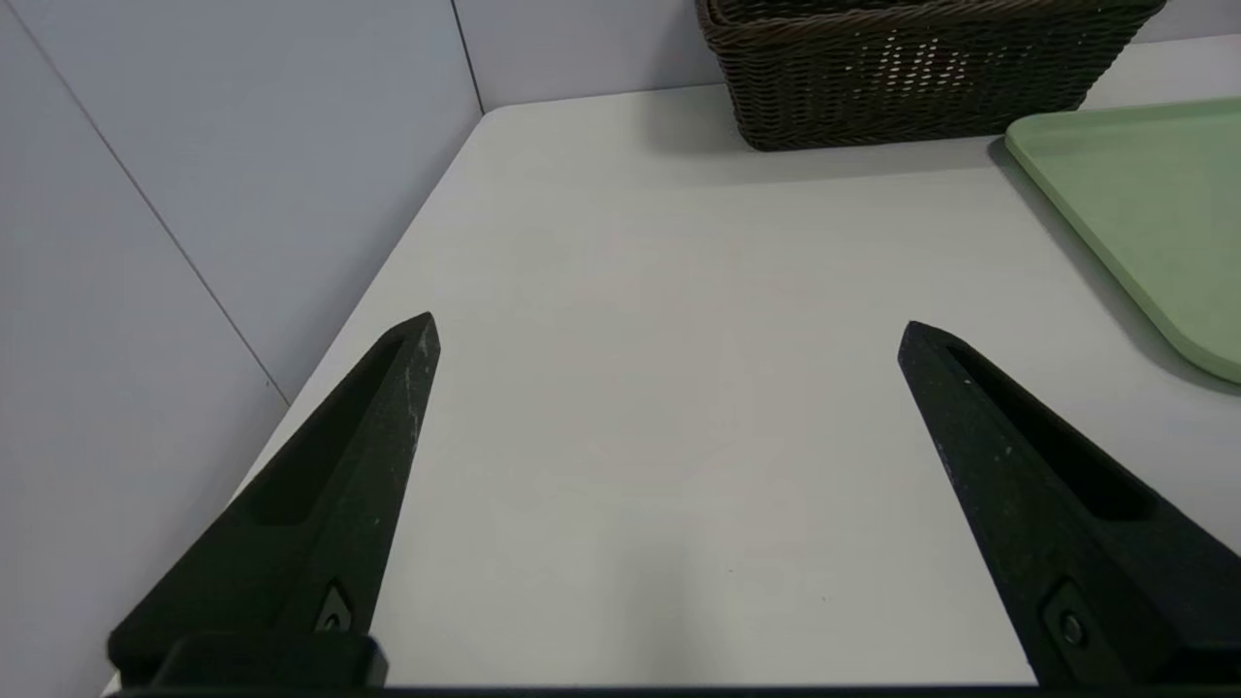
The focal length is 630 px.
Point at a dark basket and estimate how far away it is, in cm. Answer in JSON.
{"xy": [910, 78], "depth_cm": 41.8}
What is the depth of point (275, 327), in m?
0.345
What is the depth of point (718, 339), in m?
0.325
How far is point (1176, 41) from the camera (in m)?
0.545
